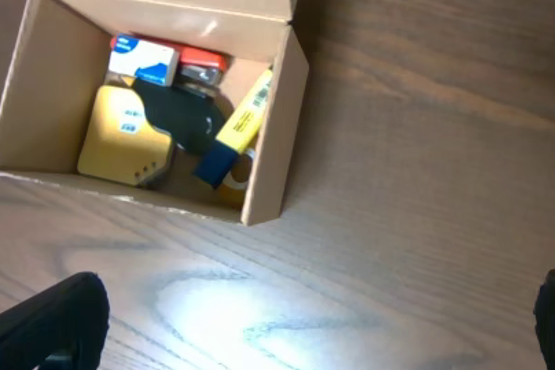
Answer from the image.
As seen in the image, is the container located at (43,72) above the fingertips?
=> yes
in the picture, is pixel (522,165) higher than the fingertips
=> yes
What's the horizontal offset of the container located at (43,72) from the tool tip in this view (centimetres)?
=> 21.0 to the left
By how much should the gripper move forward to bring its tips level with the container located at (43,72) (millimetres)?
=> 256
